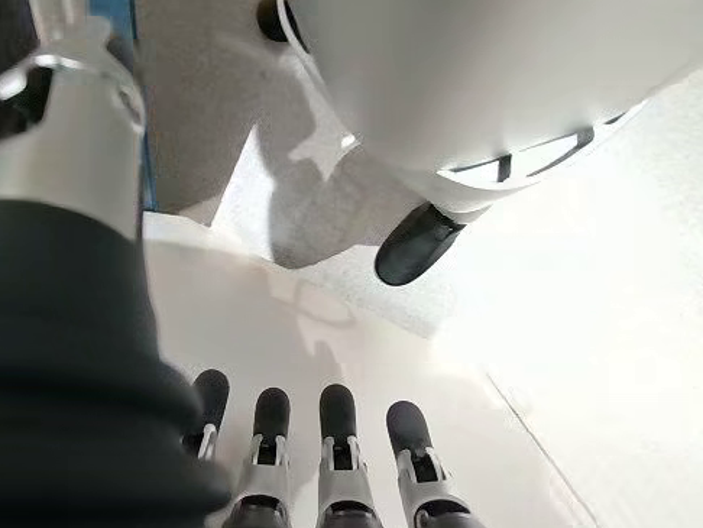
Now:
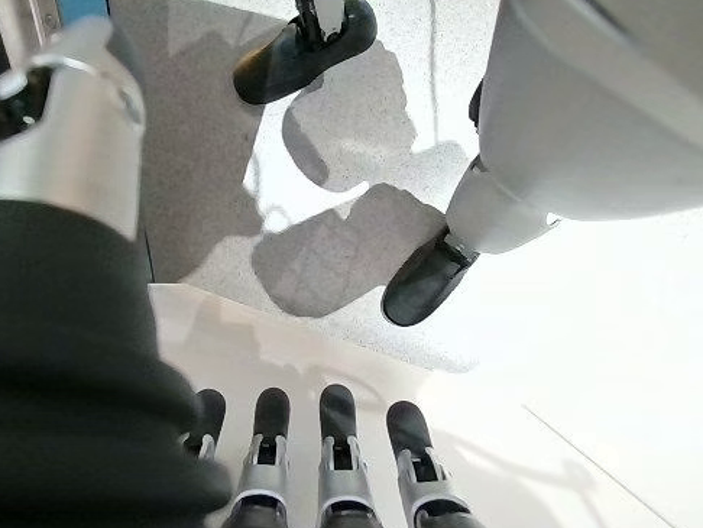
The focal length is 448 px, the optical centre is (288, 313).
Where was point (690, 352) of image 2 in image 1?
[660, 342]
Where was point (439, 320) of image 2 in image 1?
[425, 281]
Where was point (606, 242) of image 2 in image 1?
[600, 225]
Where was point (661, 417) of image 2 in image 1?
[620, 399]
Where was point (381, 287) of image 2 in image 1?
[376, 246]
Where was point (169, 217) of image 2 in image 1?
[179, 150]
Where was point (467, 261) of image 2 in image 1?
[458, 224]
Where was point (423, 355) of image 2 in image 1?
[404, 315]
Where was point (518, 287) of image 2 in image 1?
[506, 260]
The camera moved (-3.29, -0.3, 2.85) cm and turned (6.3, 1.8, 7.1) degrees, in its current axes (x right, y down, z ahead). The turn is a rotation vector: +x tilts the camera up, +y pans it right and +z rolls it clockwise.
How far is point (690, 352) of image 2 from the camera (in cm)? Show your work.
In image 1: (660, 342)
Lens distortion: too large to triangulate
Estimated depth ~ 54.9 cm
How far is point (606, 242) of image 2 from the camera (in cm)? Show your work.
In image 1: (600, 225)
Lens distortion: too large to triangulate
Estimated depth ~ 55.4 cm
